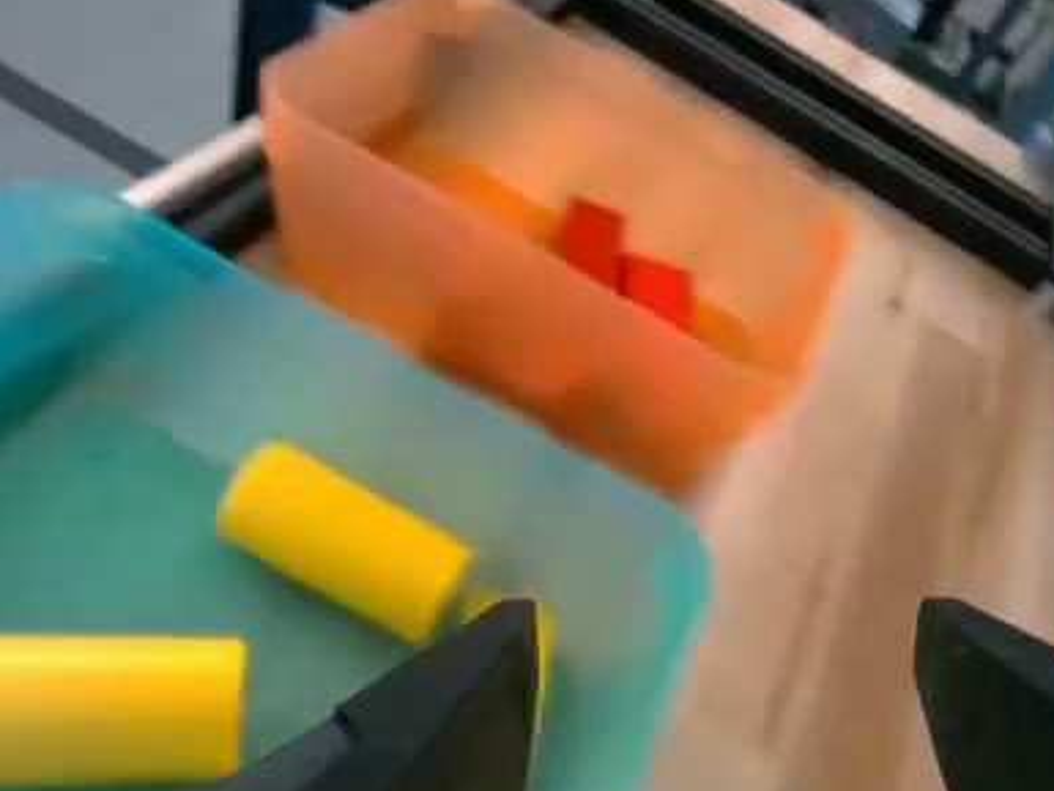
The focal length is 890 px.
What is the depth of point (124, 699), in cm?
18.1
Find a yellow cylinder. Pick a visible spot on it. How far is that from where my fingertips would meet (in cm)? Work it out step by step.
Where the fingertips would meet: pixel (743, 645), depth ≈ 11.0 cm
Yellow cylinder: pixel (26, 710), depth ≈ 17.5 cm
Ahead = object depth - fingertip depth = 17.5 - 11.0 = 6.5 cm
Right of the fingertips ≈ -13.6 cm
Down from the fingertips ≈ 2.5 cm
Distance = √(ahead² + right² + down²) = √(6.5² + (-13.6)² + 2.5²) = 15.3 cm
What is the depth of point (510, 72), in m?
0.353
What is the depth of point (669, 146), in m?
0.359
